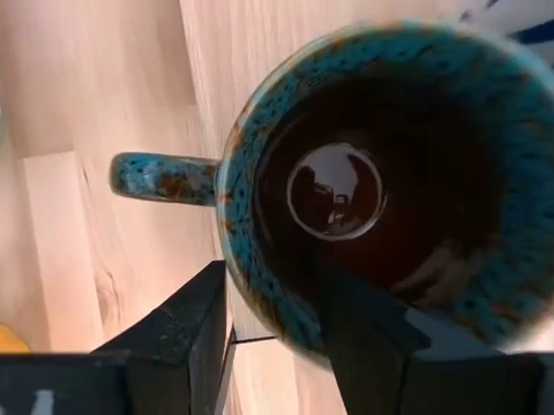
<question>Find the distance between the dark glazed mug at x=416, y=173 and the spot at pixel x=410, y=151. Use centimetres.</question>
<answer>My estimate is 1.1 cm.</answer>
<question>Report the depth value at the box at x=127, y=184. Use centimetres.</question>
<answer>I'd need a view that shows the box, and this one doesn't.</answer>
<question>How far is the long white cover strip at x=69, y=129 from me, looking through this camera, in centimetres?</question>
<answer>I don't see the long white cover strip anywhere in the frame.</answer>
